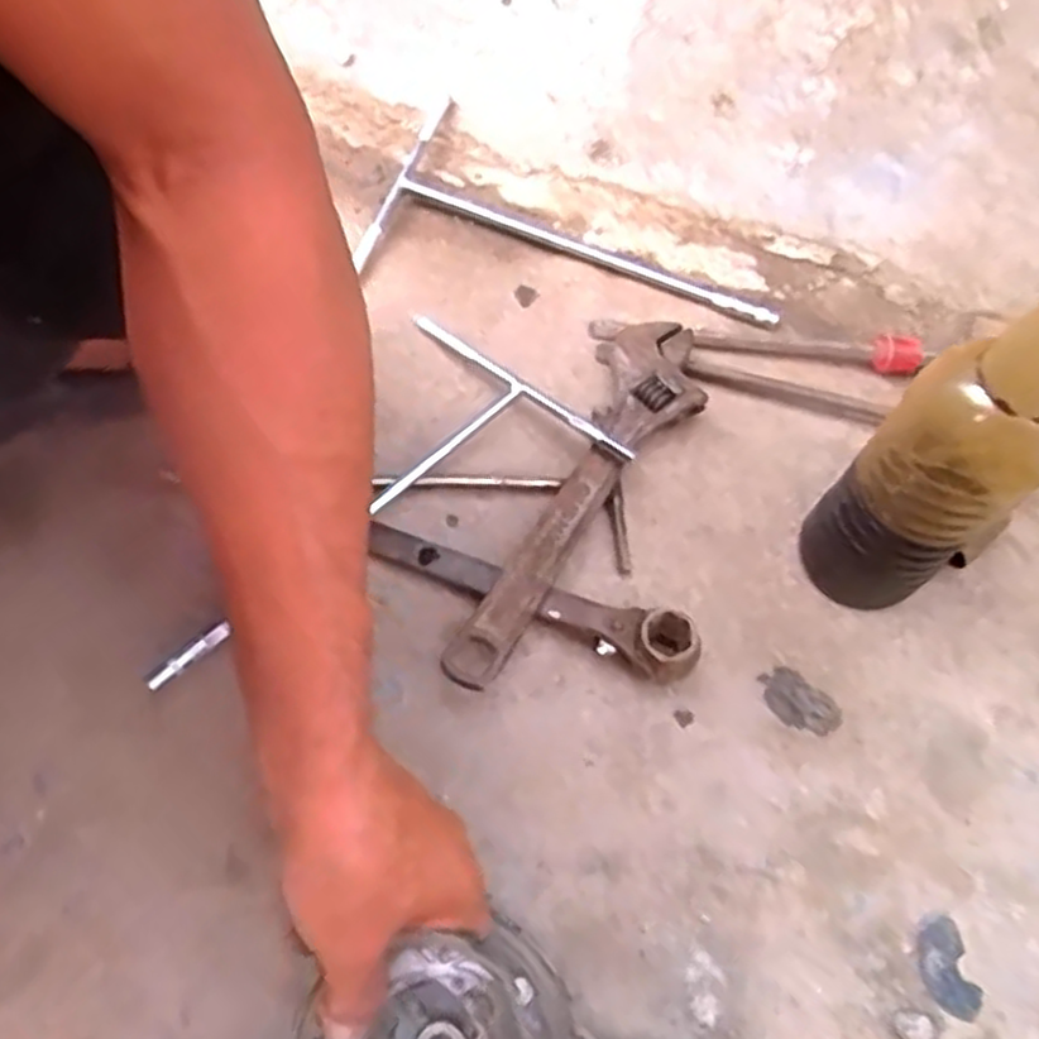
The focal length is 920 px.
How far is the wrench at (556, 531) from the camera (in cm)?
56.7
